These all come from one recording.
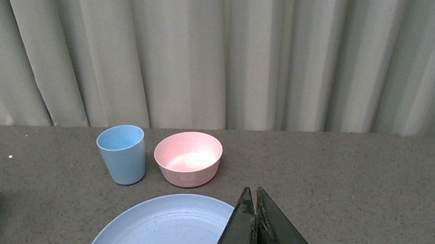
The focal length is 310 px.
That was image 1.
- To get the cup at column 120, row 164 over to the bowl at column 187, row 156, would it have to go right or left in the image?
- Right
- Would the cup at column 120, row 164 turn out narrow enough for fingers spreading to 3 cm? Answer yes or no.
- No
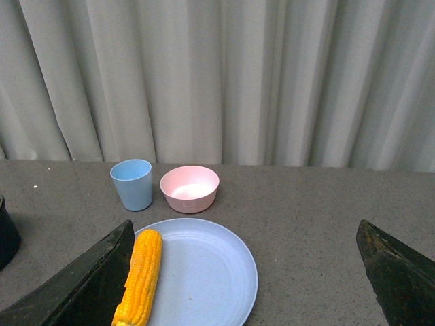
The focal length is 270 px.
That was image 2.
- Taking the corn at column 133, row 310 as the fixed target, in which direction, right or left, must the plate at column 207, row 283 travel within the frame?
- Left
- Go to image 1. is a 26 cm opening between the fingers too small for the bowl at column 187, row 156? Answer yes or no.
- No
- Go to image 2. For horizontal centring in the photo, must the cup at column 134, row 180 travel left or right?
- Right
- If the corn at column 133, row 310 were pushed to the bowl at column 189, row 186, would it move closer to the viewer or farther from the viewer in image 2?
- Farther
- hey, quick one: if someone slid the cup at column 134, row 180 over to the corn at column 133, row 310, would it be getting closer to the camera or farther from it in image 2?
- Closer
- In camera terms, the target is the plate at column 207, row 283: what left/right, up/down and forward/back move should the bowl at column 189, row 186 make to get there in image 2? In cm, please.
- Right by 4.8 cm, down by 12.5 cm and back by 20.6 cm
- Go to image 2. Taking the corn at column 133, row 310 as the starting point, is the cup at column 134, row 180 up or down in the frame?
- Up
